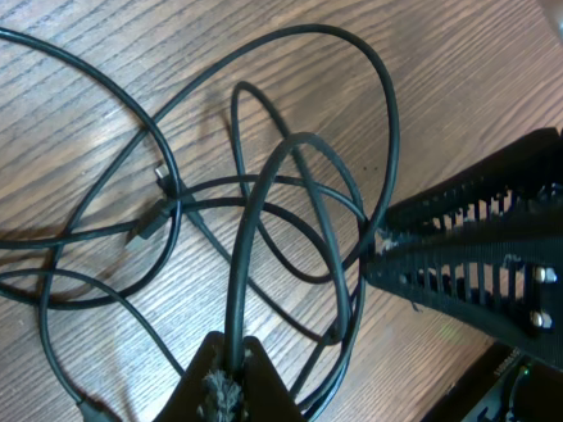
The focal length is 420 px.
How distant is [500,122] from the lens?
383 mm

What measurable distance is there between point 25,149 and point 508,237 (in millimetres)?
215

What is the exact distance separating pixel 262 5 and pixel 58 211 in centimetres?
16.9

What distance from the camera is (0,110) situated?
189 millimetres

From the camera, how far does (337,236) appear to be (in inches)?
12.26

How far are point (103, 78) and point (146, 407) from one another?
199 mm

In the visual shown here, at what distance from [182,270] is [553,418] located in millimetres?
329

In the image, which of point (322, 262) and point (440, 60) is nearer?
point (322, 262)

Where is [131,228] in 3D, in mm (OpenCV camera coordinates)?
(-86, 10, 231)

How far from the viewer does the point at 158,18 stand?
0.724 feet

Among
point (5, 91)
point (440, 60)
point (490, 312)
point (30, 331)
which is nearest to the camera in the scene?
point (490, 312)

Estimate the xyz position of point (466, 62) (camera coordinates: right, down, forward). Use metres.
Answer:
(0.147, -0.120, 0.349)

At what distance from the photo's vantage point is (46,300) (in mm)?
208

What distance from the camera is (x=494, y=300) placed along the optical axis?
170 mm

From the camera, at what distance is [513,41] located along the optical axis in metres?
0.374

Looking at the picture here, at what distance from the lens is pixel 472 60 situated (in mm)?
352

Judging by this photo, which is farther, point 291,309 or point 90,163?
point 291,309

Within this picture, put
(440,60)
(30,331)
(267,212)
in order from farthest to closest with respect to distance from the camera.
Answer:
(440,60) > (267,212) > (30,331)

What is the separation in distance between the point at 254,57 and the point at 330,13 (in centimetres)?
6.4

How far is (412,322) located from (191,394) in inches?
13.28

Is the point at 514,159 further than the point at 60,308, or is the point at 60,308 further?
the point at 60,308

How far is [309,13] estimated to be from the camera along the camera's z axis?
10.56 inches

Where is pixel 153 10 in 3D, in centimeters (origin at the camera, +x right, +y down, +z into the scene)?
(-7.0, -10.9, 21.8)
